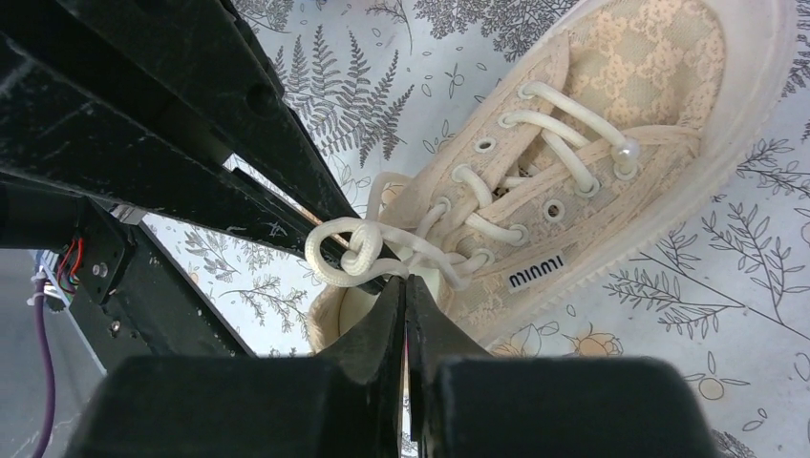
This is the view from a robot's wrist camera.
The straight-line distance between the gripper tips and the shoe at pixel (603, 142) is 9 cm.
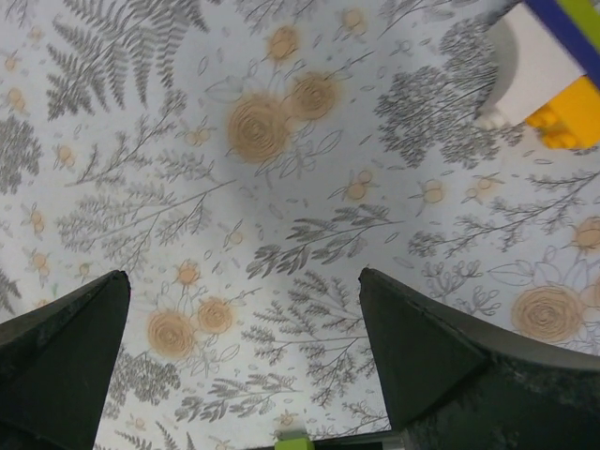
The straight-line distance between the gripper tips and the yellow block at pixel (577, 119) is 19 cm.
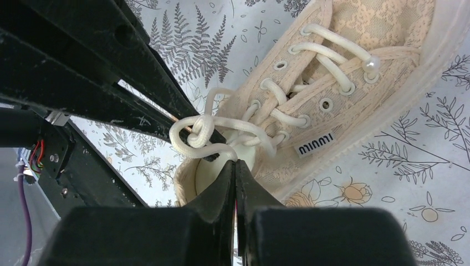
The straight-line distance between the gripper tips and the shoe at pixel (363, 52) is 10 cm.
